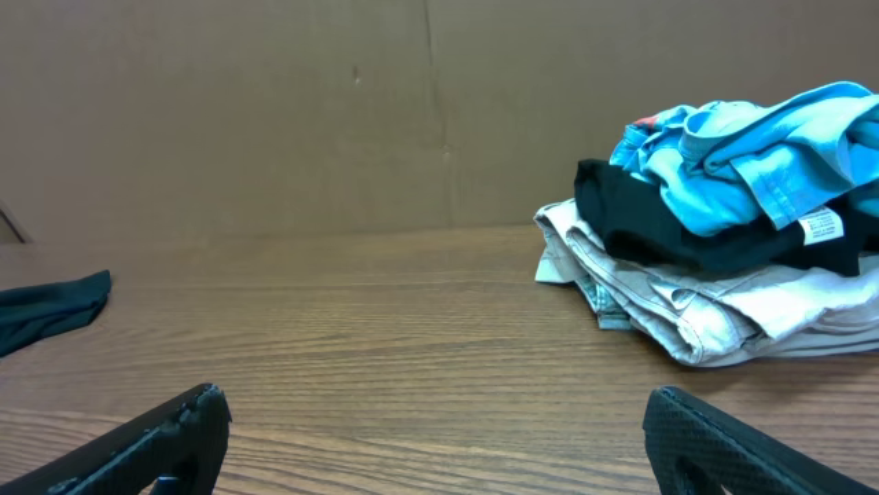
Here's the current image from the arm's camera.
### What's the along-axis gap between the gripper tips and the blue garment at (x=743, y=160) (centimeters)?
22.6

### Left or right: where is the blue garment at (x=743, y=160) relative to the jaws?
right

